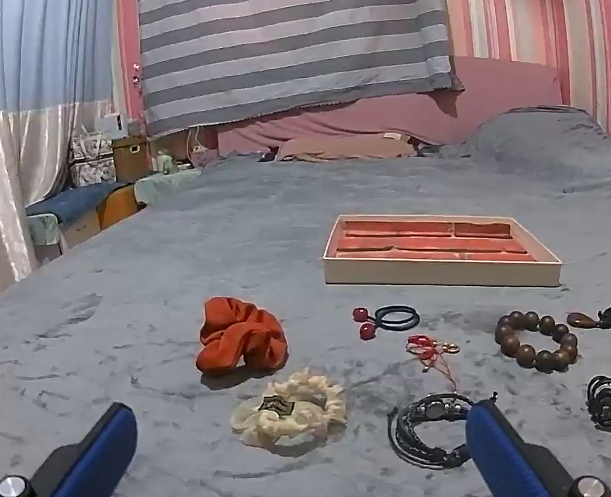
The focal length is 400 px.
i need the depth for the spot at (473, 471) 215 millimeters
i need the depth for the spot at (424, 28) 1811 millimeters
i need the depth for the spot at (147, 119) 2181 millimeters
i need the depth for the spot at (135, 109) 2292 millimeters
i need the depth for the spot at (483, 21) 1906 millimeters
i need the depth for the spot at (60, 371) 356 millimeters
